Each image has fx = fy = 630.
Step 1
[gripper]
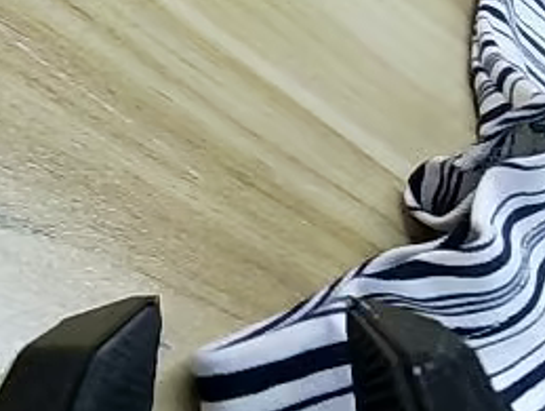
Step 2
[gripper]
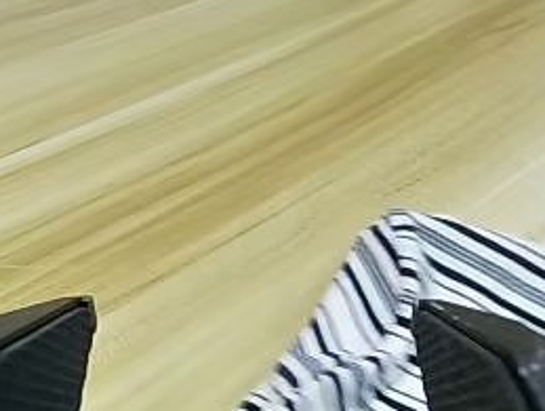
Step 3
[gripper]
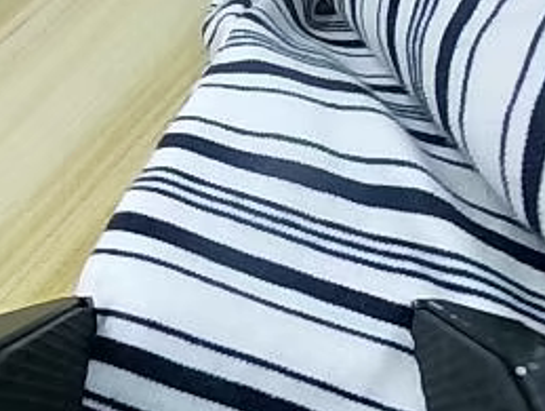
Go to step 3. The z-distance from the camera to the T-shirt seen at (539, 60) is 3.7 inches.
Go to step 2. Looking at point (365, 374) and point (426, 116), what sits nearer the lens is point (365, 374).
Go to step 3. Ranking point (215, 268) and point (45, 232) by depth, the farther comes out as point (45, 232).
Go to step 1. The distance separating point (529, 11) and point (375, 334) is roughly 8.2 inches.
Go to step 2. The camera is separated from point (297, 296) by 9.5 inches.
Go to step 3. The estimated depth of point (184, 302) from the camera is 4.1 inches.
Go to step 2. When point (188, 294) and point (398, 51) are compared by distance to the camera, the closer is point (188, 294).
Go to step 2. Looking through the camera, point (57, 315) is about 3.5 inches away.
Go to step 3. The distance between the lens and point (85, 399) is 3.8 inches.
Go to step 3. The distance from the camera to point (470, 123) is 4.2 inches.
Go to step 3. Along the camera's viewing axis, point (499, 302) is 3.9 inches out.
